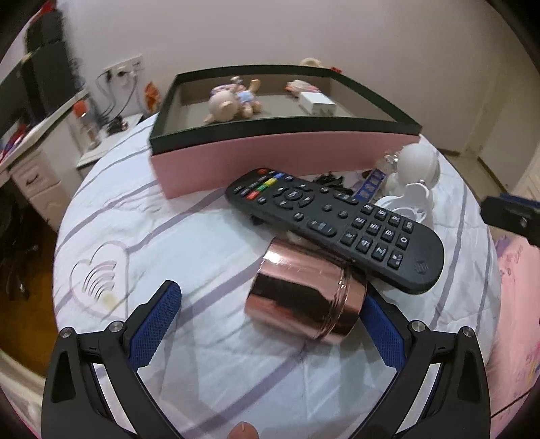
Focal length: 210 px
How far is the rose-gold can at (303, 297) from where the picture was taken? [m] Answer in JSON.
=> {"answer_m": 0.086}
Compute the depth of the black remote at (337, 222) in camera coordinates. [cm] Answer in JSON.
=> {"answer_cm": 10.7}
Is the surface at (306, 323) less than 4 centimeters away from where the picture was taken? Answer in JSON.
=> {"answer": false}
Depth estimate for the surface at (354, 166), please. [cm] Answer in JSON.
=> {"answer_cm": 19.4}
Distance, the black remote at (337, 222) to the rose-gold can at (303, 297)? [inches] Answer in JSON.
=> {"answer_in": 1.8}
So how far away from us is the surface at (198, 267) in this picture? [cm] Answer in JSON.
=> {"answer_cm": 12.9}
